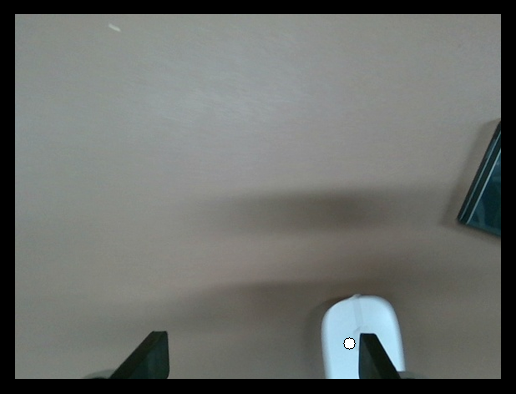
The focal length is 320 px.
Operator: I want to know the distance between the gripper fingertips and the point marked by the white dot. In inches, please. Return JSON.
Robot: {"estimate_in": 4.4}
